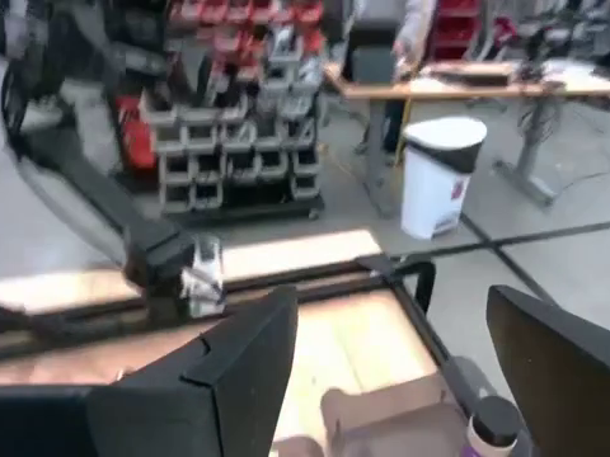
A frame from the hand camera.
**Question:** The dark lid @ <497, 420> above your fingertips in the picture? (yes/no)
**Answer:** No.

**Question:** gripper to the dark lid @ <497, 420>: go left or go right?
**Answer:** right

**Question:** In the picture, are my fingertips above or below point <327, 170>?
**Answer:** Below.

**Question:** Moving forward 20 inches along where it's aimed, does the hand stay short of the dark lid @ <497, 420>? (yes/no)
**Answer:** No.

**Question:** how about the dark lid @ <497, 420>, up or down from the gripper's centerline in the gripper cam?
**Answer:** down

